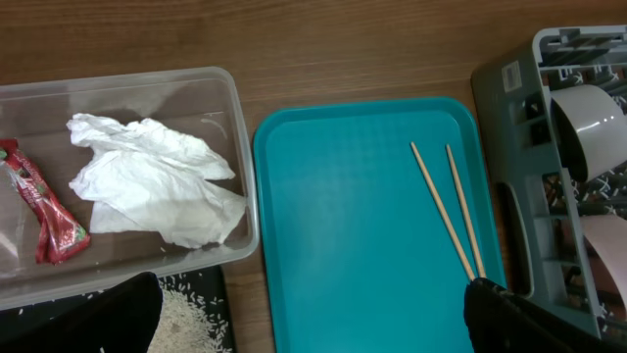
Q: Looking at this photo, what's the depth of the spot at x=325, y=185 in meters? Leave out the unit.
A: 0.41
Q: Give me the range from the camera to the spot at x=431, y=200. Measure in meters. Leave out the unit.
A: 0.43
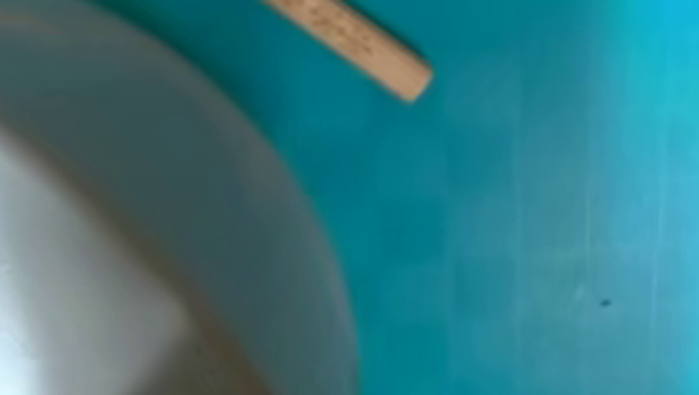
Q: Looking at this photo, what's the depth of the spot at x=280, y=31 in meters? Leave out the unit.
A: 0.13
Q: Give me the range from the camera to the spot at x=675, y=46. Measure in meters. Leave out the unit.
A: 0.13
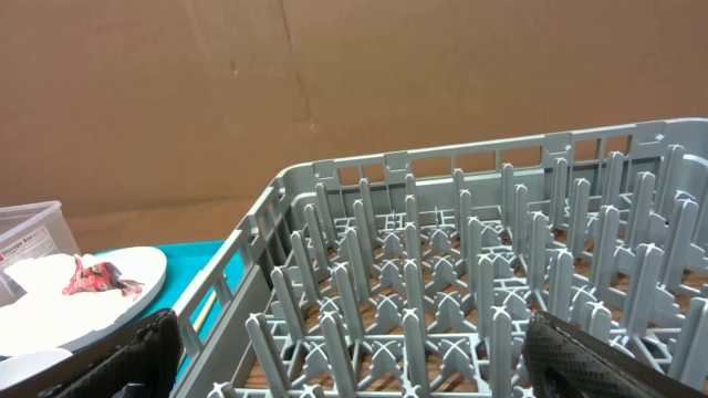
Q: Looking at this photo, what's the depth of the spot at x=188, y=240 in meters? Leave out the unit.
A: 0.57
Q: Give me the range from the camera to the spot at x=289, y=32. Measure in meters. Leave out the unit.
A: 0.54
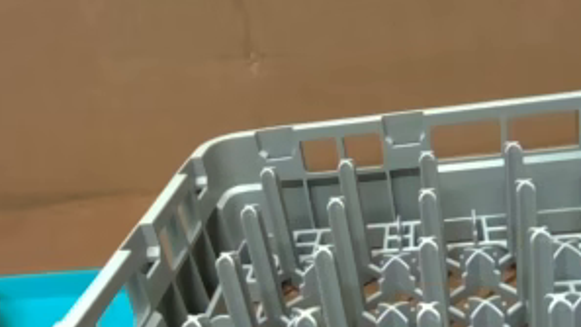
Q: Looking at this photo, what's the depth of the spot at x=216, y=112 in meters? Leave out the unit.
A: 0.64
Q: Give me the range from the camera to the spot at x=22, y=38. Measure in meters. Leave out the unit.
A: 0.64
